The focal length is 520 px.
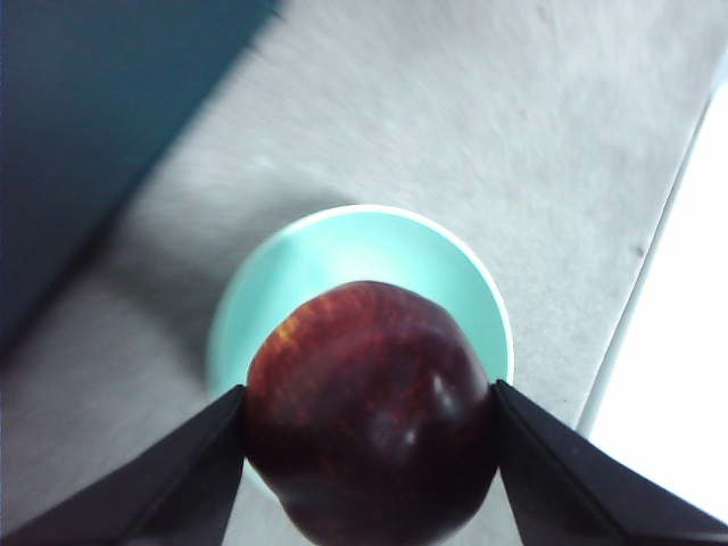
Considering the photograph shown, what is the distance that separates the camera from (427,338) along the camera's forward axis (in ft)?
0.351

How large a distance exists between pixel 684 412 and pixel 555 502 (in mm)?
258

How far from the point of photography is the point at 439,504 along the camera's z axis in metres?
0.099

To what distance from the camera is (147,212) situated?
25.0 centimetres

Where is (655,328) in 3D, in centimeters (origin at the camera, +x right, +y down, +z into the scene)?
(16.5, 3.2, 30.3)

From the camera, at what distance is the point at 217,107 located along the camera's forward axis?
0.269 meters

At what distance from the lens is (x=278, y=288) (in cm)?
23.8

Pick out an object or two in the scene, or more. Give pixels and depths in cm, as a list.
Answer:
- teal bowl (340, 257): 25.3 cm
- plum (370, 414): 9.8 cm

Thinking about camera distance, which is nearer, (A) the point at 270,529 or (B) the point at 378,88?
(A) the point at 270,529

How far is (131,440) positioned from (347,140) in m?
0.181

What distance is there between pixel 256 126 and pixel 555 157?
176mm

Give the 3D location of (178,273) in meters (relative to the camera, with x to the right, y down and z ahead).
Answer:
(-0.093, 0.000, 0.248)

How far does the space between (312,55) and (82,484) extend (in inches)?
9.43

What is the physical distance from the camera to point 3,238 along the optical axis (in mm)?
232

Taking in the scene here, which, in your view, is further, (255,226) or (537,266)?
(537,266)

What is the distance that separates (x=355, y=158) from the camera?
0.281m

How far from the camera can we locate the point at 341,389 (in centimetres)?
10.0

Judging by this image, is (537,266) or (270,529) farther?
(537,266)
